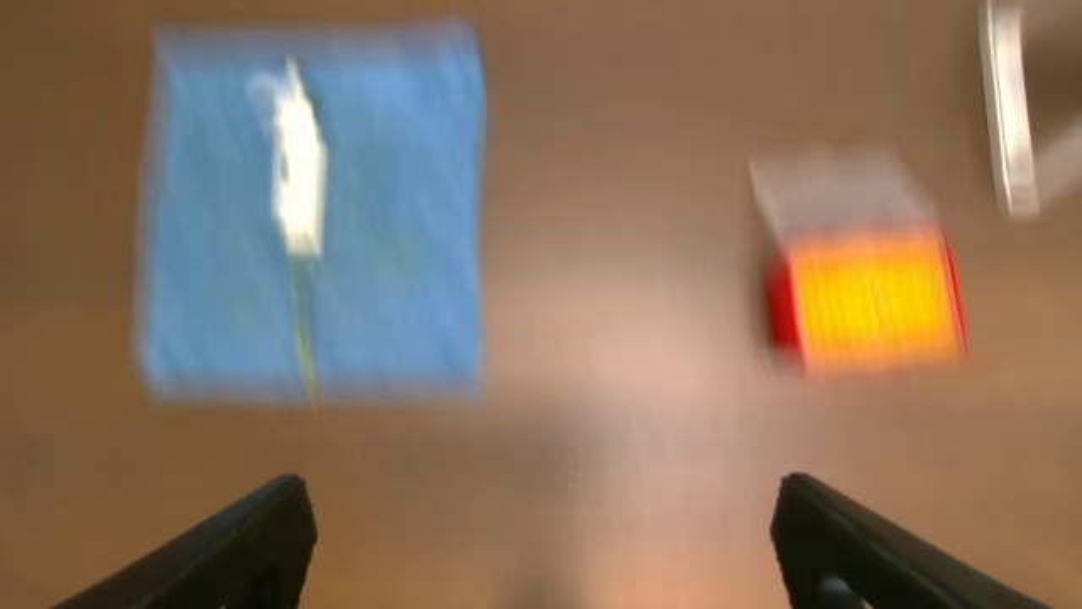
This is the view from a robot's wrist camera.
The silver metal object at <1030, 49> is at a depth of 20.4 inches.
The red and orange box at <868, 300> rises 2.1 inches from the table.
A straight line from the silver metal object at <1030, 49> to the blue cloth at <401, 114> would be 23.6 inches long.
